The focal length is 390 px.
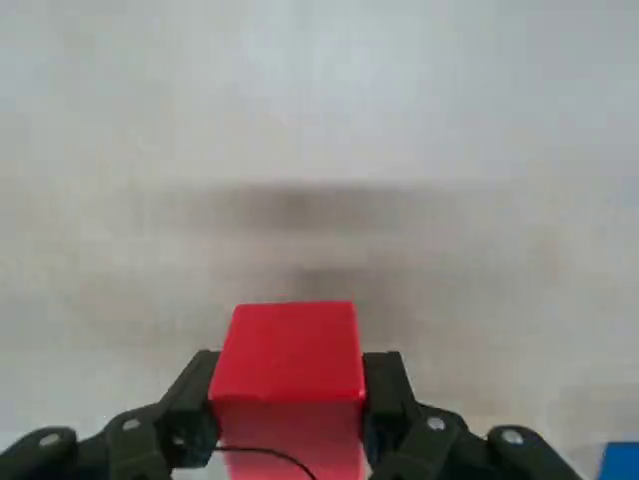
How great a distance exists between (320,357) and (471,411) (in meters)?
0.230

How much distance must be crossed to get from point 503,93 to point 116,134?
0.779 ft

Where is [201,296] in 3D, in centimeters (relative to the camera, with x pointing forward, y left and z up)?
(27.0, 8.5, -3.7)

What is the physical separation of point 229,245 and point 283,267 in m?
0.039

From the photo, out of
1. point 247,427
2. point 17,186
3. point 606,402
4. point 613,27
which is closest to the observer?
point 247,427

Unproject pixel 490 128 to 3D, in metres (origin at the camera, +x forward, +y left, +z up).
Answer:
(0.237, -0.104, 0.071)

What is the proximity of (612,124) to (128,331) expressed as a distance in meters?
0.351

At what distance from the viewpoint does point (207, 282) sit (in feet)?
0.876

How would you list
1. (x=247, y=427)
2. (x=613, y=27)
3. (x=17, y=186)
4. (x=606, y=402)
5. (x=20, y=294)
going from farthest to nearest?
(x=606, y=402) → (x=20, y=294) → (x=17, y=186) → (x=613, y=27) → (x=247, y=427)

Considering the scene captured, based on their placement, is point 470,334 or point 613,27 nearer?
point 613,27

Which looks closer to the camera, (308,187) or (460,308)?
(308,187)

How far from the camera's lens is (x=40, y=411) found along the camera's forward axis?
0.299m

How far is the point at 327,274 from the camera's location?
26.5cm

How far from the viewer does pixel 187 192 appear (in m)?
0.248

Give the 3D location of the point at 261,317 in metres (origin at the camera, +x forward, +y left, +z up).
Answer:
(0.146, 0.023, -0.028)

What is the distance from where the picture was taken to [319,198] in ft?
0.818

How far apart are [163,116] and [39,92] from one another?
74mm

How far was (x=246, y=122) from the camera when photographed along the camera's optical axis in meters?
0.235

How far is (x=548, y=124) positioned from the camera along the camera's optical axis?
0.236 metres

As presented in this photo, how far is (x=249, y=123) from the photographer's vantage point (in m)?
0.235

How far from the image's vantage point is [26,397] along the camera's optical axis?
29.6 cm

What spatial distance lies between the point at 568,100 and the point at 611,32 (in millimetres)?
40
